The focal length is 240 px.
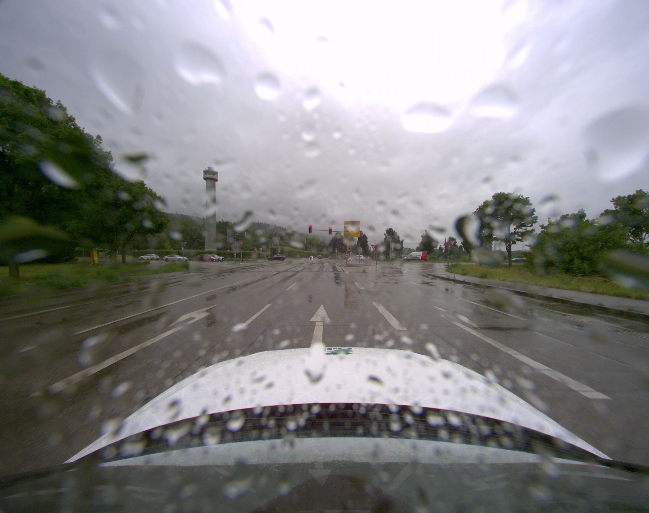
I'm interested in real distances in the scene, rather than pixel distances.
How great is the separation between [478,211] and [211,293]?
33594 mm

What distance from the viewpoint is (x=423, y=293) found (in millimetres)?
9789

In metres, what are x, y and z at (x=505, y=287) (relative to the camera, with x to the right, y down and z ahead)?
(8.41, 1.44, 11.14)

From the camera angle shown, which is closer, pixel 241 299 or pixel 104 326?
pixel 104 326

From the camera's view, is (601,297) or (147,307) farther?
(601,297)

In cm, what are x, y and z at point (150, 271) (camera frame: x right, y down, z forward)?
(-1424, 120, 2021)

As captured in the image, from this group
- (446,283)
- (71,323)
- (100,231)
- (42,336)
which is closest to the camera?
(42,336)

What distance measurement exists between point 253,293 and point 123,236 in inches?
859

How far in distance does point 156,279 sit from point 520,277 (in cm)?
2294

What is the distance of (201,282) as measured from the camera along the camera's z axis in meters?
14.0

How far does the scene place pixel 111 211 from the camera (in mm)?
21277

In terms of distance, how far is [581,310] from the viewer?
735cm

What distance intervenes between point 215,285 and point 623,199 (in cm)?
4780

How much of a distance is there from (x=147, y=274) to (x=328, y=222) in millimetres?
26286

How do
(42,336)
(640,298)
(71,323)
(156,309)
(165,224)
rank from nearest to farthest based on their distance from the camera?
1. (42,336)
2. (71,323)
3. (156,309)
4. (640,298)
5. (165,224)

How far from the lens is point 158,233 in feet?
109

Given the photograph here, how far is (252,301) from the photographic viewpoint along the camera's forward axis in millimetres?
8166

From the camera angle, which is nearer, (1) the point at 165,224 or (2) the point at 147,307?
(2) the point at 147,307

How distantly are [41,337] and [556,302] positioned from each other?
1415cm

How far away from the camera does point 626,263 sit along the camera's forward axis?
18.6 m

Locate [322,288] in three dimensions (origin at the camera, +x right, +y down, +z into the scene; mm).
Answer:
(-87, 1462, 11163)

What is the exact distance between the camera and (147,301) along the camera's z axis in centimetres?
853

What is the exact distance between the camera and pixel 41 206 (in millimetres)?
14564
